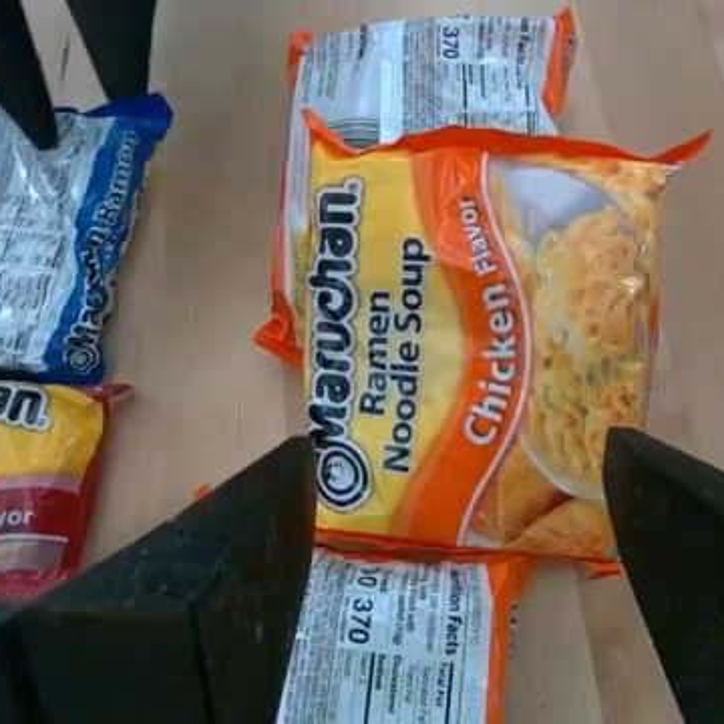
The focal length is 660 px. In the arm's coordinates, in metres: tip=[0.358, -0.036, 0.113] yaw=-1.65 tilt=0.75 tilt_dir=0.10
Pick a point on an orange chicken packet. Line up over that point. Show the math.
Orange chicken packet: pixel (477, 332)
Going straight down, the gripper lands at: (477, 539)
Offset right in the image ≈ 0.003 m
Offset up in the image ≈ 0.053 m
Image right, in the arm's axes = (cos(yaw), sin(yaw)) = (cos(-1.65), sin(-1.65)) = (-0.079, -0.997)
Image up, in the arm's axes = (-sin(yaw), cos(yaw)) = (0.997, -0.079)
Move = offset right × image right + offset up × image up = 0.003 × (-0.079, -0.997) + 0.053 × (0.997, -0.079) = (0.053, -0.007) m
Target = tip + move = (0.358, -0.036) + (0.053, -0.007) = (0.411, -0.043) m
Length of the move = √(0.053² + (-0.007)²) = 0.053 m
Lined up before moving (within 0.02 m)? 0.053 ≥ 0.02, so no
